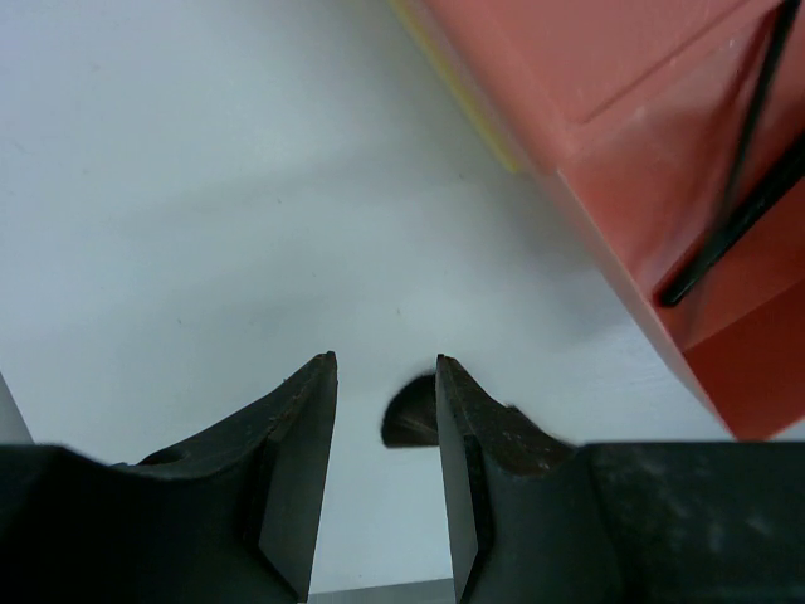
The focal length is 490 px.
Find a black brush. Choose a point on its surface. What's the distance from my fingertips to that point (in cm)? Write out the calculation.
Where the fingertips would meet: pixel (384, 364), depth ≈ 14.9 cm
Black brush: pixel (409, 420), depth ≈ 33.4 cm
Ahead = object depth - fingertip depth = 33.4 - 14.9 = 18.5 cm
Right of the fingertips ≈ 0.8 cm
Down from the fingertips ≈ 6.2 cm
Total distance = √(ahead² + right² + down²) = √(18.5² + 0.8² + 6.2²) = 19.5 cm
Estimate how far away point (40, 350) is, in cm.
35.5
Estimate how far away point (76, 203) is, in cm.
32.3
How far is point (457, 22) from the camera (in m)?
0.141
